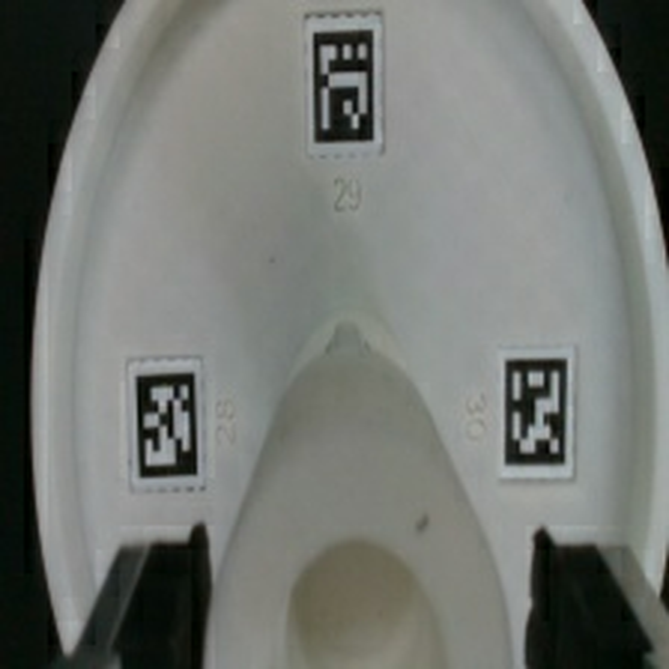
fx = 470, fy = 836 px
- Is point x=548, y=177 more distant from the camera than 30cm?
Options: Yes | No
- No
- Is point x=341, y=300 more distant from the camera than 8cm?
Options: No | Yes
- Yes
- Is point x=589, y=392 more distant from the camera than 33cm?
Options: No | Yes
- No
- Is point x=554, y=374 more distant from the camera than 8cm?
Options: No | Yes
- Yes
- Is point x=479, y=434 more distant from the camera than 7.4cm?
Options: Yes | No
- Yes
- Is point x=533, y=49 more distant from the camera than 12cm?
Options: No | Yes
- Yes
